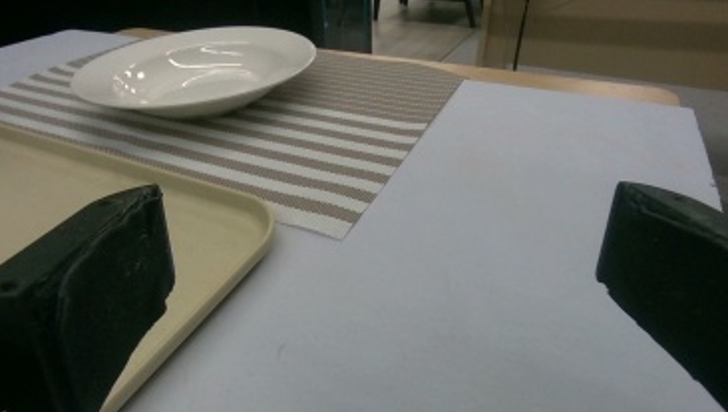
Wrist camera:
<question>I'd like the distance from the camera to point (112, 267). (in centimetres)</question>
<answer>6.9</answer>
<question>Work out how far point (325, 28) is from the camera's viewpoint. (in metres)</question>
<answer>1.671</answer>
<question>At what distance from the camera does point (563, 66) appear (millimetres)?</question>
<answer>1401</answer>
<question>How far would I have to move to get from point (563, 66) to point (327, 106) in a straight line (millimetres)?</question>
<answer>1271</answer>
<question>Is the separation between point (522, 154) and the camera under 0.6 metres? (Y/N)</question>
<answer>Y.</answer>
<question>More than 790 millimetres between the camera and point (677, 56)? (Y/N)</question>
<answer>Y.</answer>
